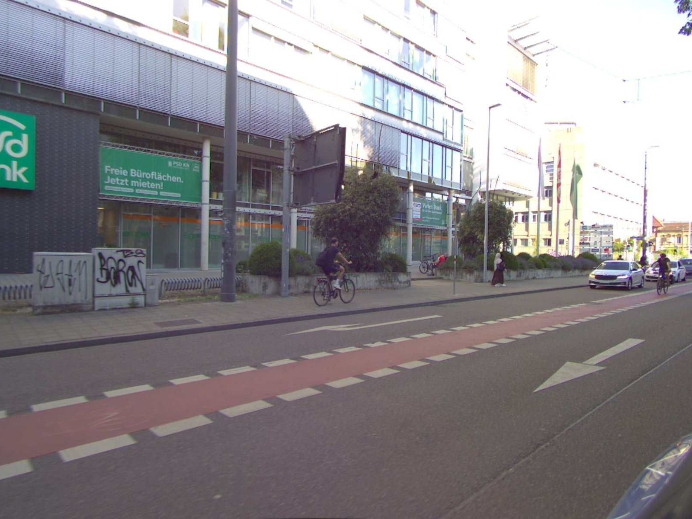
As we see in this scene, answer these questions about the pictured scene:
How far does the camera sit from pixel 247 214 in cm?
2444

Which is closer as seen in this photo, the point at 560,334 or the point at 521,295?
the point at 560,334

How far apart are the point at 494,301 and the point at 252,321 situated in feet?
28.8

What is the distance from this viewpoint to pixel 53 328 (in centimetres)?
759

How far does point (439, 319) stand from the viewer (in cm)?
1049

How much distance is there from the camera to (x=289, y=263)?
1365 centimetres

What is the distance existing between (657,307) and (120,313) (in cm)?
1495

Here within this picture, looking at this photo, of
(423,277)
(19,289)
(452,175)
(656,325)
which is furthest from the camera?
(452,175)

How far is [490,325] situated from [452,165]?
2725cm

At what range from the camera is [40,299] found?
873cm

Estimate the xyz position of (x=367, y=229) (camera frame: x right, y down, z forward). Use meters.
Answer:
(0.85, -1.15, 17.13)

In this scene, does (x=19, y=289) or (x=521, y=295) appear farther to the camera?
(x=521, y=295)

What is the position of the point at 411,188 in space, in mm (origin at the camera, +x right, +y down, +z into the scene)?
(4759, -4971, 31807)

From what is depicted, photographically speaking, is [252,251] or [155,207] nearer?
[252,251]

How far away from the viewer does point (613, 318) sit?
11051mm

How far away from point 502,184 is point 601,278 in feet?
60.2

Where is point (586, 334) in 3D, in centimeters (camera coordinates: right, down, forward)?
(469, 140, 880)

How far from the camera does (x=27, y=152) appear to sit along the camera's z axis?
48.1 ft

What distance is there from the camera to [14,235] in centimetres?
1471

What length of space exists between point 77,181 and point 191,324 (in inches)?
444

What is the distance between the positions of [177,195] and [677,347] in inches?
728

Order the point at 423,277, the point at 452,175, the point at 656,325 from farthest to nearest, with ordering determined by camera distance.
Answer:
the point at 452,175 → the point at 423,277 → the point at 656,325

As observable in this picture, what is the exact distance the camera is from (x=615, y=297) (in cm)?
1670
